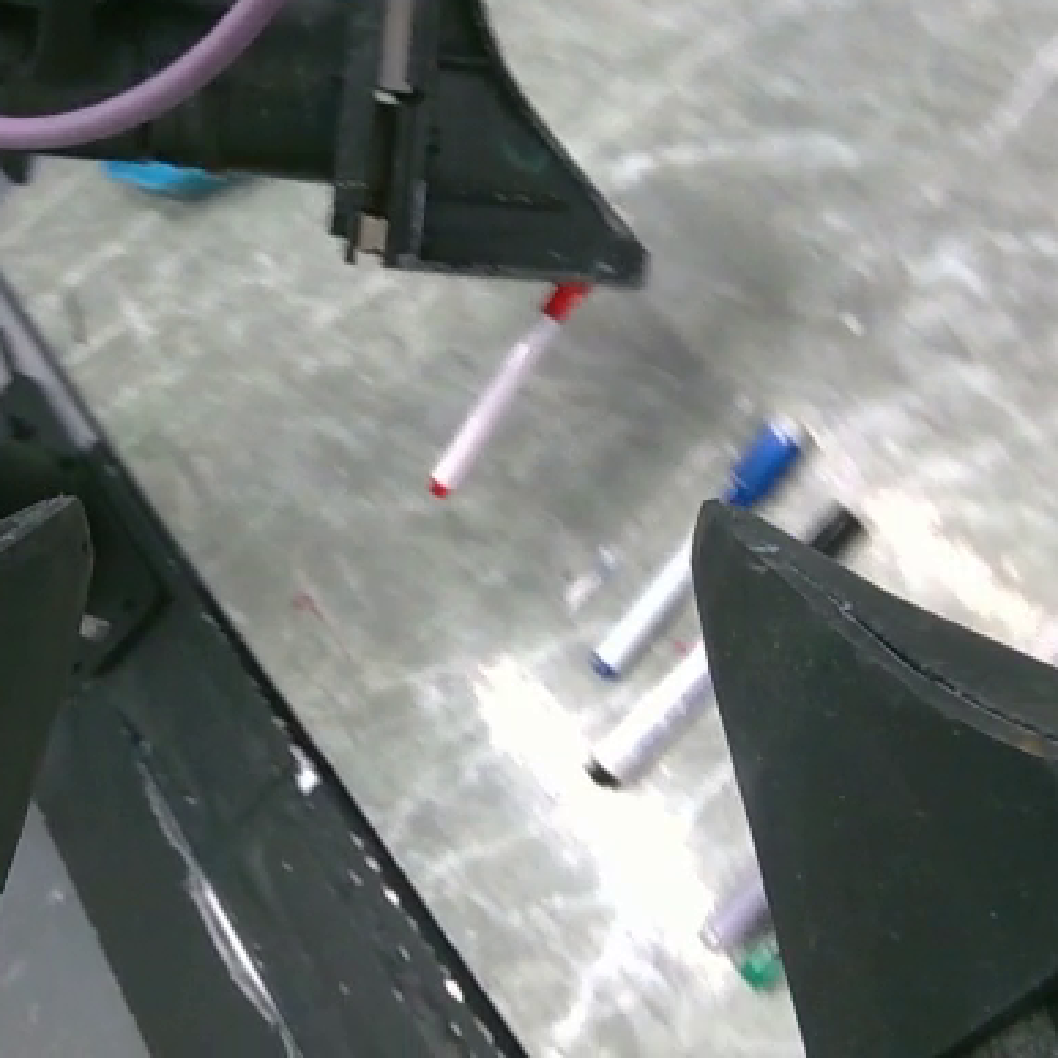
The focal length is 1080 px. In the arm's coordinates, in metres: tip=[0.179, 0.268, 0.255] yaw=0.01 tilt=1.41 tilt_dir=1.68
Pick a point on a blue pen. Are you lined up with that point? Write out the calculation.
Blue pen: pixel (780, 441)
Where the gripper would land, going straight down: (820, 780)
Gap right in the picture ≈ 0.008 m (as if seen from straight overhead; perspective puts the point's pixel left of the landing spot)
Gap up in the picture ≈ 0.107 m
Picture right, in the arm's axes = (cos(yaw), sin(yaw)) = (cos(0.01), sin(0.01)) = (1.000, 0.010)
Picture up, in the arm's axes = (-sin(yaw), cos(yaw)) = (-0.010, 1.000)
Move = gap right * picture right + gap up * picture up = 0.008 * (1.000, 0.010) + 0.107 * (-0.010, 1.000) = (0.007, 0.107) m
Goal = tip + move = (0.179, 0.268) + (0.007, 0.107) = (0.186, 0.375) m
Distance to move = sqrt(0.007^2 + 0.107^2) = 0.107 m
Lined up (within 0.02 m)? 0.107 >= 0.02, so no
